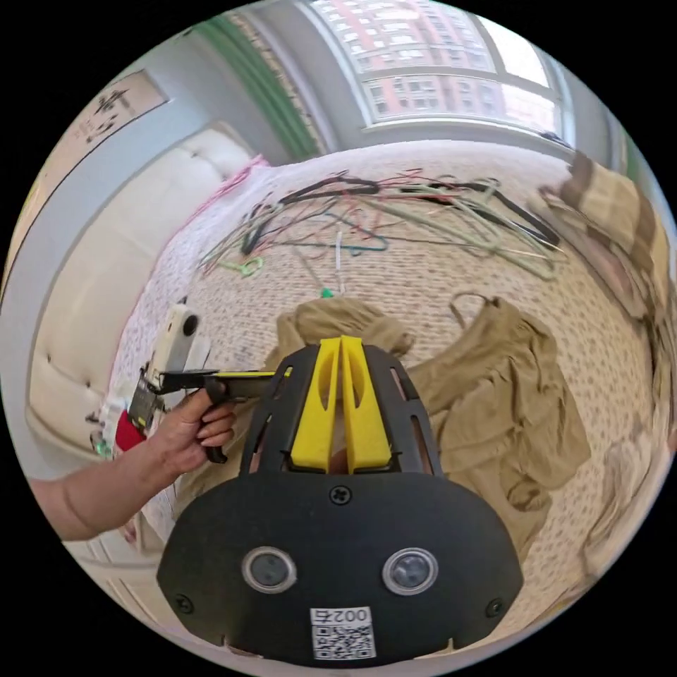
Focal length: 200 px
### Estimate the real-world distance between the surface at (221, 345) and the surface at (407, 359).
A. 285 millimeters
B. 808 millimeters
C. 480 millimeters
C

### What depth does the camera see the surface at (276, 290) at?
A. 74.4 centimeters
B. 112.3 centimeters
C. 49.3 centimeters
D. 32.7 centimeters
C

